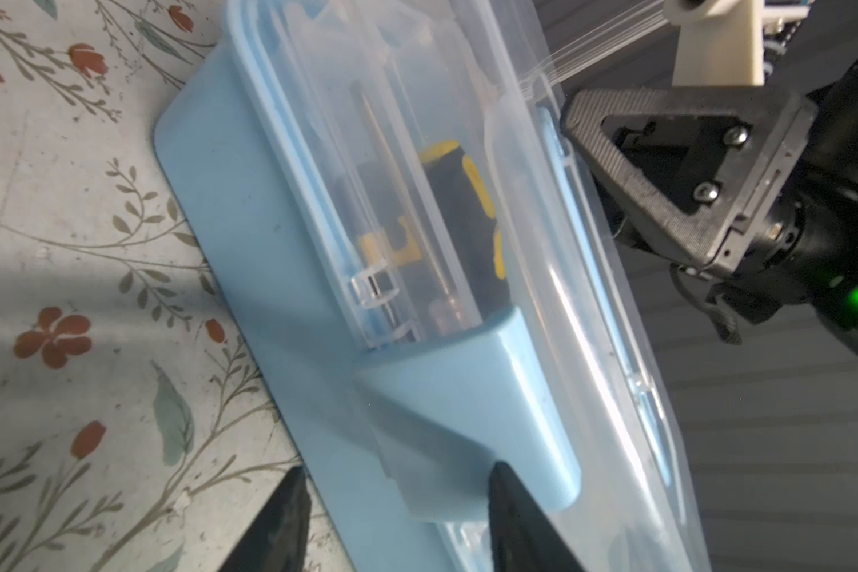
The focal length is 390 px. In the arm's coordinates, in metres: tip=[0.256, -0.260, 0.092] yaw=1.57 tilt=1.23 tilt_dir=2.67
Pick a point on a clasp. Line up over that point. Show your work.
Clasp: pixel (470, 416)
Spot straight below the gripper: (216, 496)
Error right in the image ≈ 0.006 m
Error up in the image ≈ 0.014 m
Image right, in the arm's axes = (cos(yaw), sin(yaw)) = (cos(1.57), sin(1.57)) = (0.001, 1.000)
Image up, in the arm's axes = (-sin(yaw), cos(yaw)) = (-1.000, 0.001)
Move = error right × image right + error up × image up = 0.006 × (0.001, 1.000) + 0.014 × (-1.000, 0.001) = (-0.014, 0.006) m
New position = tip + move = (0.256, -0.260) + (-0.014, 0.006) = (0.242, -0.254) m
Distance to move = √((-0.014)² + 0.006²) = 0.015 m
Already lined up (within 0.02 m)? 0.015 < 0.02, so yes
